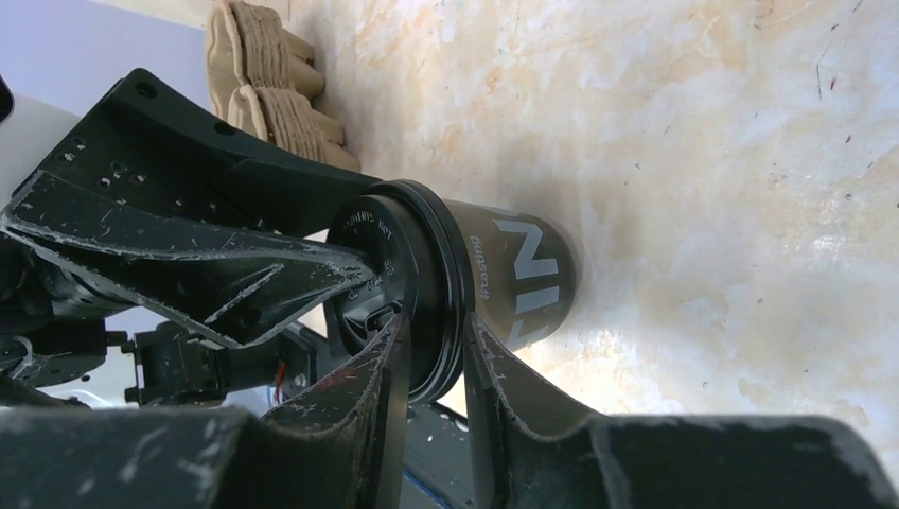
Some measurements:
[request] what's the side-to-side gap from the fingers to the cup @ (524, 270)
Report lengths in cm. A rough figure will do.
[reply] It's 3cm to the right.
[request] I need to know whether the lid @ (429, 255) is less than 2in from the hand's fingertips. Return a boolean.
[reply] true
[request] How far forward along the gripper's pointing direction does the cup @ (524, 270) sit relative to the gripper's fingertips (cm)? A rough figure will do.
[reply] It's 4cm.
